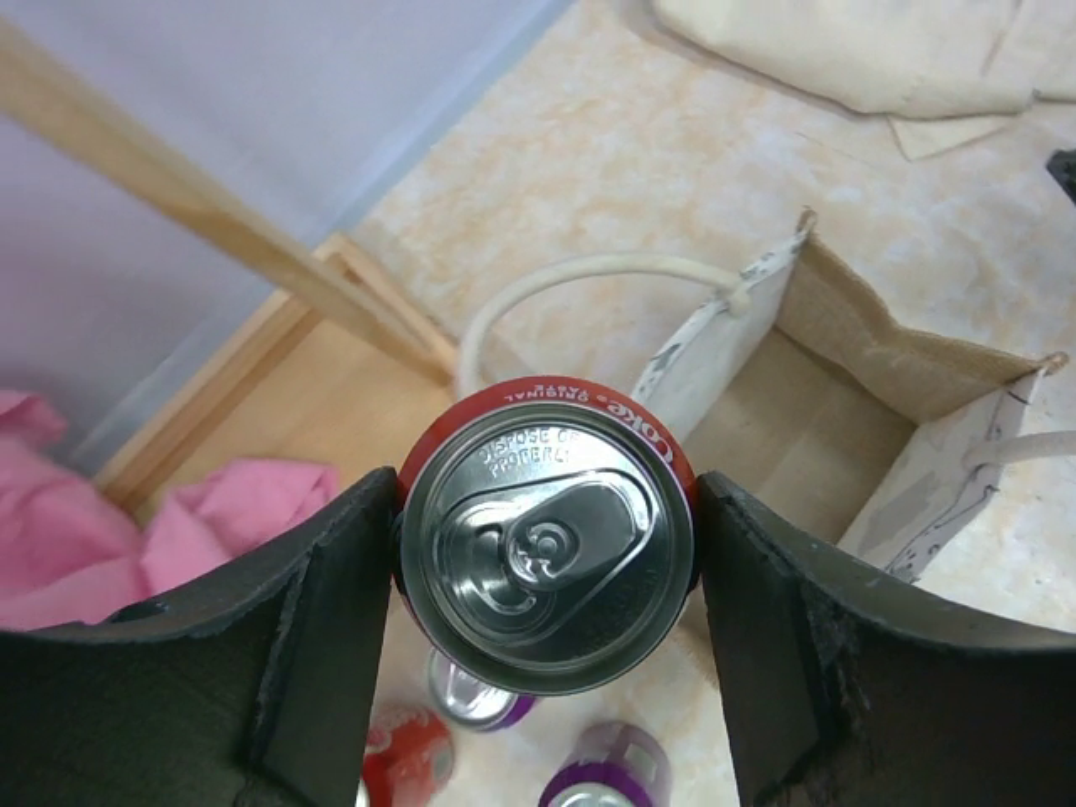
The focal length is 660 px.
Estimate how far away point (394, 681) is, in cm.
46.7
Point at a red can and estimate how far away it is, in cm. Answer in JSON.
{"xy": [409, 760], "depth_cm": 38.2}
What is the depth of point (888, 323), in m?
0.30
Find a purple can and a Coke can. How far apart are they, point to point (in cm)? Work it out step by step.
Purple can: pixel (483, 706), depth ≈ 34.0 cm
Coke can: pixel (547, 567), depth ≈ 12.0 cm
Gap in the image plane ≈ 13.2 cm
Depth gap = 34.0 - 12.0 = 22.0 cm
Total distance = sqrt(gap in the image plane^2 + depth gap^2) = sqrt(13.2^2 + 22.0^2) = 25.7 cm
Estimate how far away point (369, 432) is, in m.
0.51
